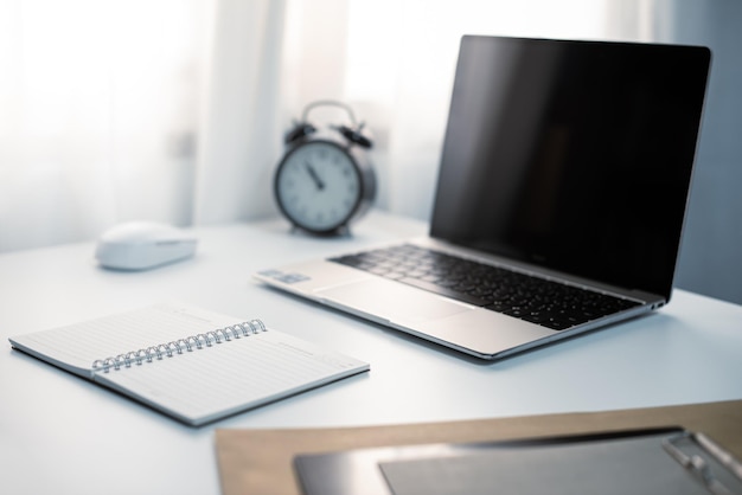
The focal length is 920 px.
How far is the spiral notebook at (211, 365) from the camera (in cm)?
87.9
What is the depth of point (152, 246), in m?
1.216
